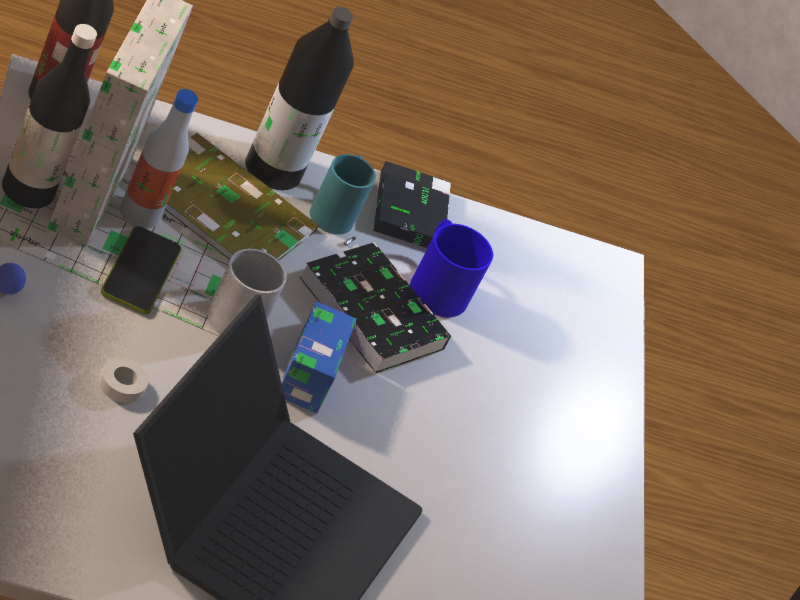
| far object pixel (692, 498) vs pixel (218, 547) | Pixel (692, 498) |
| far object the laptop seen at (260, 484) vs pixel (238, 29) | Pixel (238, 29) |
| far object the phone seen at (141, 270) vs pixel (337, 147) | Pixel (337, 147) |
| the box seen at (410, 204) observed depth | 13.3 feet |
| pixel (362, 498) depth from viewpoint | 11.9 feet |
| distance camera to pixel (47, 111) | 12.1 feet |
